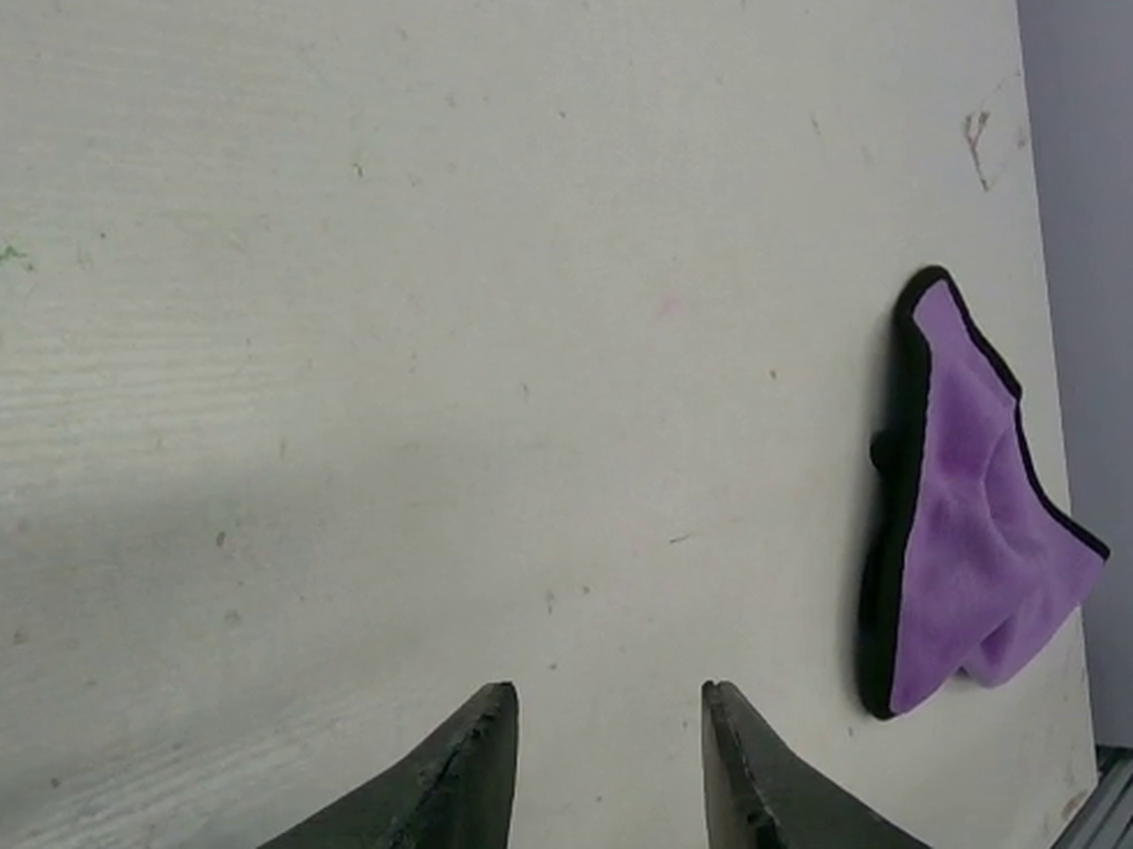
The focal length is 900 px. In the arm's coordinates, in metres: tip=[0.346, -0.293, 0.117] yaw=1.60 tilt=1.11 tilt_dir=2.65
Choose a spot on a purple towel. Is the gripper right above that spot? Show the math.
Purple towel: pixel (977, 561)
Going straight down, the gripper lands at: (313, 655)
Error right in the image ~ 0.288 m
Error up in the image ~ 0.031 m
Image right, in the arm's axes = (cos(yaw), sin(yaw)) = (cos(1.60), sin(1.60)) = (-0.029, 1.000)
Image up, in the arm's axes = (-sin(yaw), cos(yaw)) = (-1.000, -0.029)
Move = error right * image right + error up * image up = 0.288 * (-0.029, 1.000) + 0.031 * (-1.000, -0.029) = (-0.039, 0.287) m
Goal = tip + move = (0.346, -0.293) + (-0.039, 0.287) = (0.307, -0.006) m
Length of the move = sqrt((-0.039)**2 + 0.287**2) = 0.290 m
Lined up (within 0.02 m)? 0.290 >= 0.02, so no
